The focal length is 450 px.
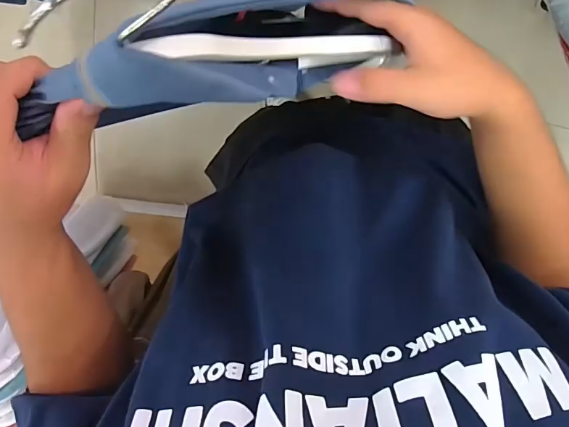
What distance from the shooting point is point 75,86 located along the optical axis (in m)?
0.172

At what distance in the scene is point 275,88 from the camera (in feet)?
0.837

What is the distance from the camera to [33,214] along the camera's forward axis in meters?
0.213

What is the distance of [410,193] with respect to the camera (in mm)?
348

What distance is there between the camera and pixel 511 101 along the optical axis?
28.6cm

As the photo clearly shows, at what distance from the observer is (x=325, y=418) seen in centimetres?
19.6
